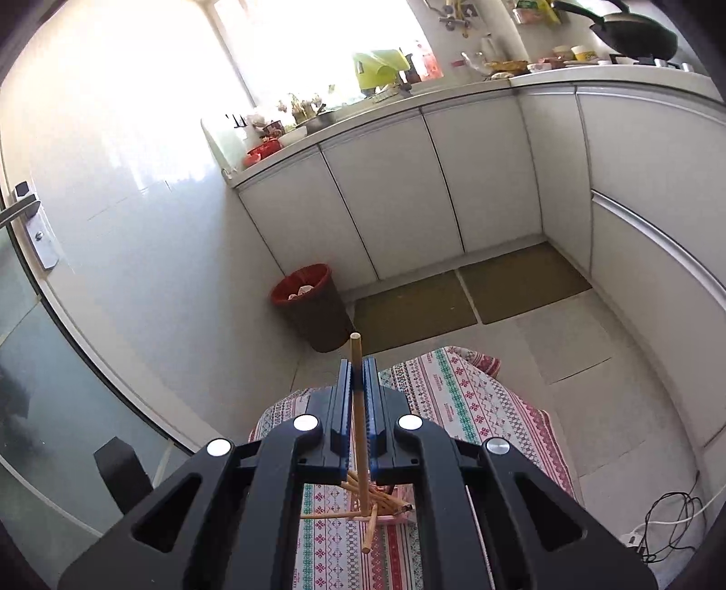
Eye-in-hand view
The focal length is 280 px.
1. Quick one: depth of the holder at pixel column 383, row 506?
11.6 inches.
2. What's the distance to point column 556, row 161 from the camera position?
27.6 inches.
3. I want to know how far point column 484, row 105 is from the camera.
30.2 inches.
